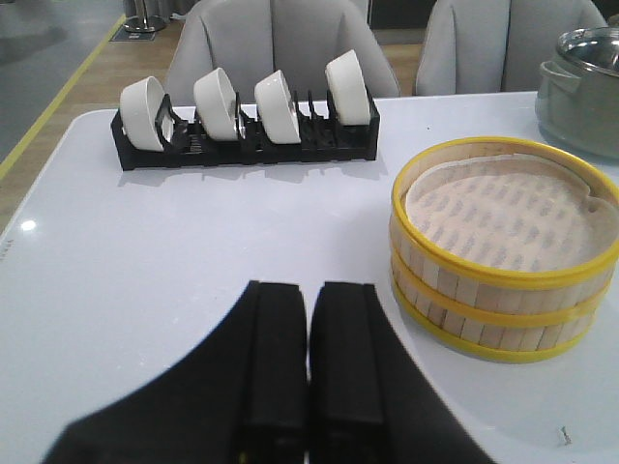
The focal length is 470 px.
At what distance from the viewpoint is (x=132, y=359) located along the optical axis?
470 mm

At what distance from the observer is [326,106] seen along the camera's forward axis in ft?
2.983

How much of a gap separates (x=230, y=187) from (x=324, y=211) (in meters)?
0.150

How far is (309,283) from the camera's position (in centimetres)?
55.2

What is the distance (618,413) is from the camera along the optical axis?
0.423 metres

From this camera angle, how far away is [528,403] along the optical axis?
17.04 inches

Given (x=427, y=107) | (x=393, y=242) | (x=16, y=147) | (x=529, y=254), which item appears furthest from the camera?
(x=16, y=147)

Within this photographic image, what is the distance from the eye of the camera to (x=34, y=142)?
2.372 meters

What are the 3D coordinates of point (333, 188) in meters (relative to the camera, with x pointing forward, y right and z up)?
(0.705, 0.034, 0.033)

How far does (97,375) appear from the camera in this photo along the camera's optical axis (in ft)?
1.494

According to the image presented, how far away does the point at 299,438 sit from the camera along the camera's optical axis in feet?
0.237

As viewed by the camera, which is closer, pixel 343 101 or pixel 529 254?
pixel 529 254

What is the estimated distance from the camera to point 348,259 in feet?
1.917

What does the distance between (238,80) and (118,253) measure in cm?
54.3

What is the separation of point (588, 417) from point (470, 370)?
0.103m

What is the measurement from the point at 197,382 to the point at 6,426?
1.479 ft

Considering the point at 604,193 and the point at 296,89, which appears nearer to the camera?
the point at 604,193

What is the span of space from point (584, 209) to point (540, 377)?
0.176 m

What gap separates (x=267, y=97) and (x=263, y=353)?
2.122 feet

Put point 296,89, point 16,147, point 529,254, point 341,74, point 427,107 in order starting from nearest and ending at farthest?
point 529,254
point 341,74
point 427,107
point 296,89
point 16,147

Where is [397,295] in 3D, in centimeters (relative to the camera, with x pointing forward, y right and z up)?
(53.4, 9.8, -9.6)

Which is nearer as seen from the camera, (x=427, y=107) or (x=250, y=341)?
(x=250, y=341)

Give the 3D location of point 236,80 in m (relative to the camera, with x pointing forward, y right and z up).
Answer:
(1.011, -0.157, 0.276)
